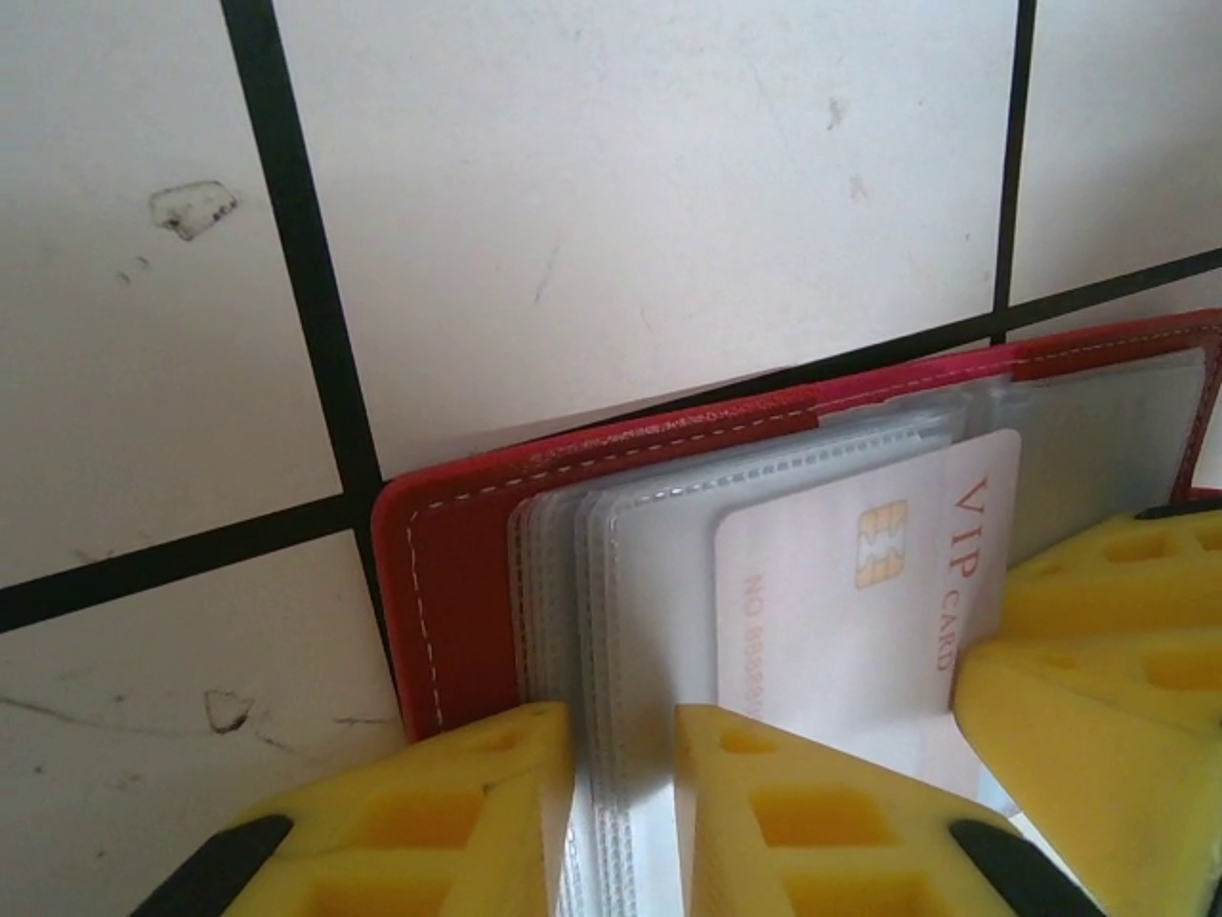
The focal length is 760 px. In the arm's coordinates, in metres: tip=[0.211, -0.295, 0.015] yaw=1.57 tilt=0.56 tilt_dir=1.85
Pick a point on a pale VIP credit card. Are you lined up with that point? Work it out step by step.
Pale VIP credit card: at (860, 581)
Where the gripper would land: (618, 738)
Offset right in the image ~ 0.034 m
Offset up in the image ~ 0.015 m
Image right, in the arm's axes = (cos(yaw), sin(yaw)) = (cos(1.57), sin(1.57)) = (0.001, 1.000)
Image up, in the arm's axes = (-sin(yaw), cos(yaw)) = (-1.000, 0.001)
Move = offset right * image right + offset up * image up = 0.034 * (0.001, 1.000) + 0.015 * (-1.000, 0.001) = (-0.015, 0.034) m
Target = tip + move = (0.211, -0.295) + (-0.015, 0.034) = (0.196, -0.261) m
Length of the move = sqrt((-0.015)**2 + 0.034**2) = 0.037 m
Lined up (within 0.02 m)? 0.037 >= 0.02, so no
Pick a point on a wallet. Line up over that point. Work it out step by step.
Wallet: at (1110, 405)
Where the gripper would land: (618, 738)
Offset right in the image ~ 0.096 m
Offset up in the image ~ 0.031 m
Image right, in the arm's axes = (cos(yaw), sin(yaw)) = (cos(1.57), sin(1.57)) = (0.001, 1.000)
Image up, in the arm's axes = (-sin(yaw), cos(yaw)) = (-1.000, 0.001)
Move = offset right * image right + offset up * image up = 0.096 * (0.001, 1.000) + 0.031 * (-1.000, 0.001) = (-0.031, 0.096) m
Target = tip + move = (0.211, -0.295) + (-0.031, 0.096) = (0.180, -0.199) m
Length of the move = sqrt((-0.031)**2 + 0.096**2) = 0.101 m
Lined up to begin with (within 0.02 m)? 0.101 >= 0.02, so no
